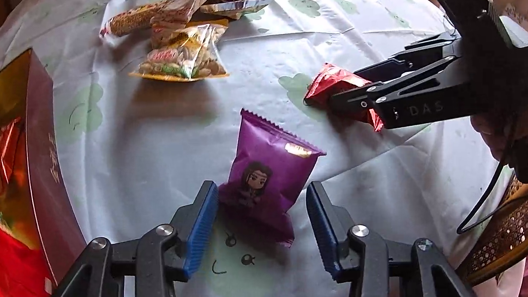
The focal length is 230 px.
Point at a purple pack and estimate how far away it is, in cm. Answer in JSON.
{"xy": [274, 163], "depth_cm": 11.9}
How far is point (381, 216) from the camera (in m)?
0.14
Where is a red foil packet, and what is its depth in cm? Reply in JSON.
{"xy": [332, 80], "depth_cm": 19.1}
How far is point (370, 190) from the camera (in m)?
0.15
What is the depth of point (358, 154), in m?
0.17
